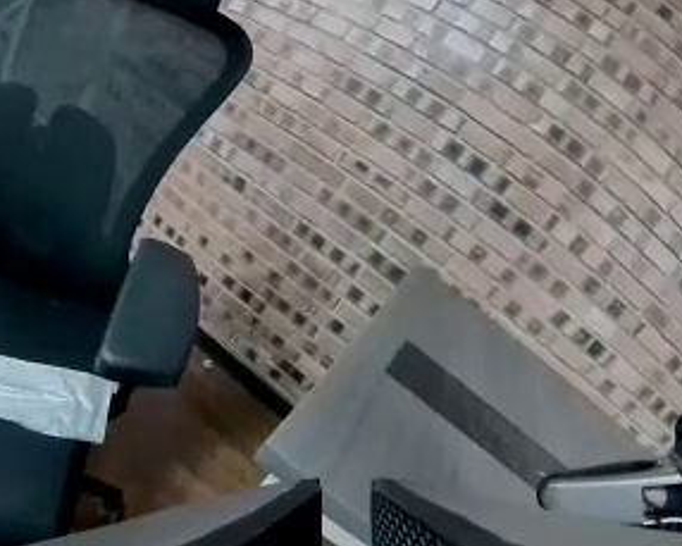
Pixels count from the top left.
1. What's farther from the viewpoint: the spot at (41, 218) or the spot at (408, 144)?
The spot at (408, 144).
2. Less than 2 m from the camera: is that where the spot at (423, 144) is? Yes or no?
yes
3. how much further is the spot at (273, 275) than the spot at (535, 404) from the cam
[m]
By about 0.486 m.
